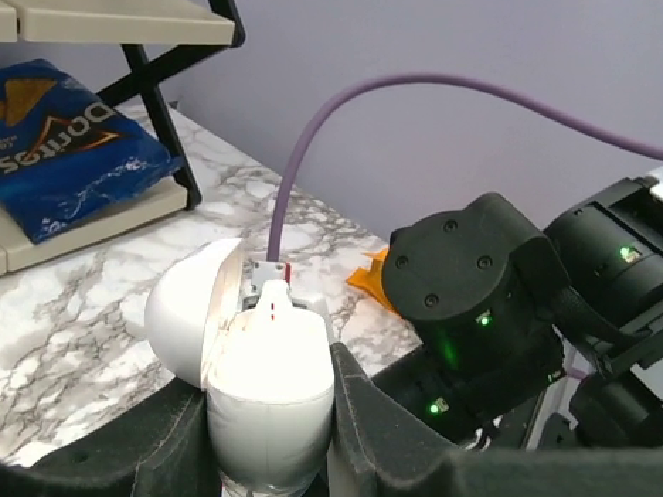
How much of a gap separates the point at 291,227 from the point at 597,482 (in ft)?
2.389

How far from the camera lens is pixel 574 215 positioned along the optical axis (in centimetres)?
30.4

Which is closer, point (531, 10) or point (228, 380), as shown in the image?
point (228, 380)

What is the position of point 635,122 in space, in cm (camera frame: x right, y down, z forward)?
(35.4, -14.6, 67.4)

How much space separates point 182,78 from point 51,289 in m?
0.585

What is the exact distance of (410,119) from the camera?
800 mm

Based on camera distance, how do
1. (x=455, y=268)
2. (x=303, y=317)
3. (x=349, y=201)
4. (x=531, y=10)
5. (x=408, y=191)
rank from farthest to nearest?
(x=349, y=201) > (x=408, y=191) > (x=531, y=10) > (x=455, y=268) > (x=303, y=317)

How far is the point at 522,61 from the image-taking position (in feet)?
2.336

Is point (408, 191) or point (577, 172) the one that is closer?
point (577, 172)

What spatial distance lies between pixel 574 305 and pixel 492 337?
49 millimetres

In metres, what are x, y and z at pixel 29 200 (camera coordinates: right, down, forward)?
(-0.288, -0.046, 0.515)

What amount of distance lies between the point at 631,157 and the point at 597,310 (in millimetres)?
483

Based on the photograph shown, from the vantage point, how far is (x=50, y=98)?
0.612 m

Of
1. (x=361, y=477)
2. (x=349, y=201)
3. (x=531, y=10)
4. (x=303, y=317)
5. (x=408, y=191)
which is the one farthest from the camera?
(x=349, y=201)

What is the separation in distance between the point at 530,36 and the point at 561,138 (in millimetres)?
129

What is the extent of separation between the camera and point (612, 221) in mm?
295

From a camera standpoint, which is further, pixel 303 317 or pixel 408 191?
pixel 408 191

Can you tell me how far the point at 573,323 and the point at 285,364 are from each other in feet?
0.693

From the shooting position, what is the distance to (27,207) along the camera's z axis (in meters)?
0.510

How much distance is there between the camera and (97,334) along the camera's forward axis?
0.471m

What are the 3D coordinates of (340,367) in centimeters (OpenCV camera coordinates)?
(0.2, 2.6, 12.2)

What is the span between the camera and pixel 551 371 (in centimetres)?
28.7

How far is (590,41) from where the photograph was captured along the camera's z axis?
67.2cm
